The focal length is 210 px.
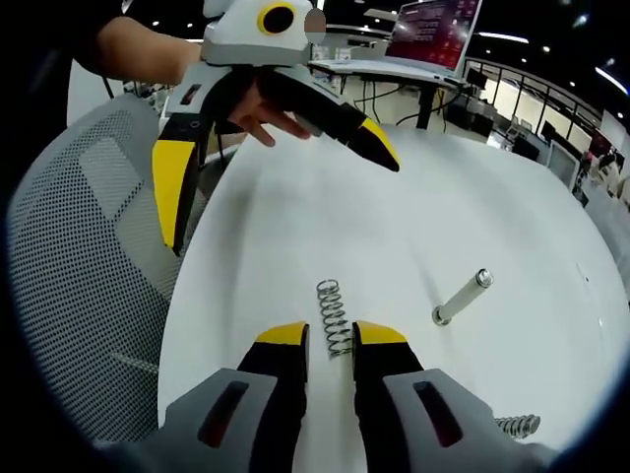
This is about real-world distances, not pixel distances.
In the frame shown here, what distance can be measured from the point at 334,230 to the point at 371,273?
54mm

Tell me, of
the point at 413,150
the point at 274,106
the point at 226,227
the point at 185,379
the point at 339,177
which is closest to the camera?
the point at 185,379

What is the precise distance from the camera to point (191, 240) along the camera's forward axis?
17.5 cm

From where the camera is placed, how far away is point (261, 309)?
134mm

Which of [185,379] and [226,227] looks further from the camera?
[226,227]

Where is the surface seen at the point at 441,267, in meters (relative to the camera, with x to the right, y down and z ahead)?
(0.103, 0.030, 0.161)

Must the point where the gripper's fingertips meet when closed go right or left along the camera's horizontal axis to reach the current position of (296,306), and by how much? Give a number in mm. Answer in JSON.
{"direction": "left", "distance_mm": 22}

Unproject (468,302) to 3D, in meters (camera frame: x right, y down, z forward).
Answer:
(0.088, 0.042, 0.101)

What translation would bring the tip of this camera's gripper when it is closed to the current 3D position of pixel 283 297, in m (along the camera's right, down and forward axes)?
(-0.033, -0.016, 0.016)

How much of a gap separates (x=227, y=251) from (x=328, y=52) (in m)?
5.391

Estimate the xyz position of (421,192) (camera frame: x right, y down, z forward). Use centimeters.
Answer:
(12.2, -5.0, 23.8)

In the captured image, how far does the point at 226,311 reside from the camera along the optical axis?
13.0 cm

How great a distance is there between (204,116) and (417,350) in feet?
0.630

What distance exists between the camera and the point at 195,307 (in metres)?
0.129

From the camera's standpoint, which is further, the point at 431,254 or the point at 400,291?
the point at 431,254

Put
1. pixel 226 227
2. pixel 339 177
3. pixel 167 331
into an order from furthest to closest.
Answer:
1. pixel 339 177
2. pixel 226 227
3. pixel 167 331

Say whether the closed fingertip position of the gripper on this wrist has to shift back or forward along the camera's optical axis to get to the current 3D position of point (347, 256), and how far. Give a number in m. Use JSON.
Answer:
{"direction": "forward", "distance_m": 0.043}

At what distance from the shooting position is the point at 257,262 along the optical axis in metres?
0.162

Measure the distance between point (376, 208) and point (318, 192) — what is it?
0.215 ft

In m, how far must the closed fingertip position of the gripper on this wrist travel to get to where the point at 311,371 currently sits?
0.031

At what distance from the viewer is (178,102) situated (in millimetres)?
77

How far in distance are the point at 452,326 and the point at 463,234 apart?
110 mm

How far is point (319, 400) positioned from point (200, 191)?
0.788ft

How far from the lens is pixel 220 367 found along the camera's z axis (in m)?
0.102

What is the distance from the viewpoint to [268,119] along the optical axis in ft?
0.558

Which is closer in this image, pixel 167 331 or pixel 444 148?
pixel 167 331

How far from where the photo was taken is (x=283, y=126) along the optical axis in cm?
17.6
